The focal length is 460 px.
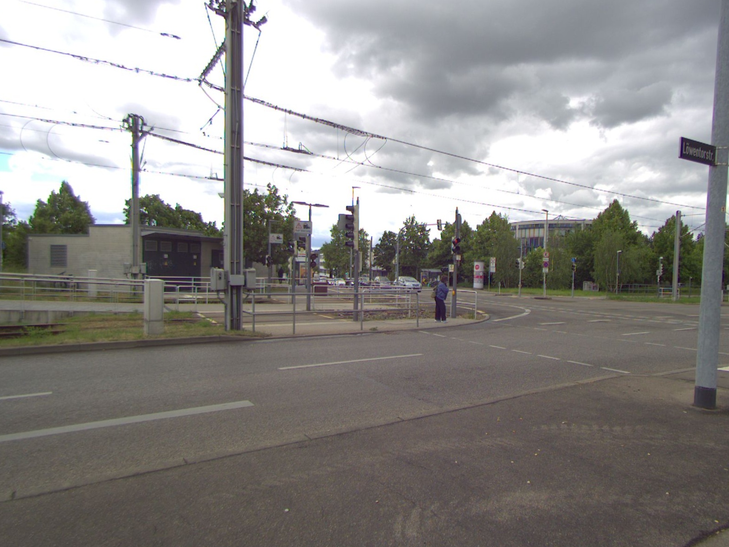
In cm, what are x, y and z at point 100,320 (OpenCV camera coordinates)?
(-731, 126, 1296)

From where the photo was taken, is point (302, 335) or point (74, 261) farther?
point (74, 261)

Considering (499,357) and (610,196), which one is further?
(610,196)

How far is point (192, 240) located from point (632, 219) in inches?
2365

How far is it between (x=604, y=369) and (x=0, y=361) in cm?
966

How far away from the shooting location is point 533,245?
7037 cm

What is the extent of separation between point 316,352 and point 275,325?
414cm

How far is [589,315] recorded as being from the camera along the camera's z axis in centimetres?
1807

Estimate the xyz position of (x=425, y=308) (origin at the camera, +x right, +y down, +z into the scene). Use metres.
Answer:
(2.65, 1.45, 19.60)

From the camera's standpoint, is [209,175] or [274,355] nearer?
[274,355]

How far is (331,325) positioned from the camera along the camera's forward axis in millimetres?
12616

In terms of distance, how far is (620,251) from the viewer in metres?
53.4

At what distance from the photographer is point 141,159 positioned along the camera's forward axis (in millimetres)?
20225

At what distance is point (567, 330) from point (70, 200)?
4458cm

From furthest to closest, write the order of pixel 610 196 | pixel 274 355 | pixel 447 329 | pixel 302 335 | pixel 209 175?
1. pixel 610 196
2. pixel 209 175
3. pixel 447 329
4. pixel 302 335
5. pixel 274 355

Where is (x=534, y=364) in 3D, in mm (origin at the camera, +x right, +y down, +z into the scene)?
(2882, 1485, 7676)

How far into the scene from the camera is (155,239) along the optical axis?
28345 mm

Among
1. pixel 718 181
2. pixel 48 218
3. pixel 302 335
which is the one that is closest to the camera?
pixel 718 181

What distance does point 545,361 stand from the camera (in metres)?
8.03

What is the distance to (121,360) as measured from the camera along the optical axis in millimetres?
7604

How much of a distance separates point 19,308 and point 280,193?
21.5 m

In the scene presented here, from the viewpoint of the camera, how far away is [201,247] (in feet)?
107

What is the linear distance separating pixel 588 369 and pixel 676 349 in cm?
374
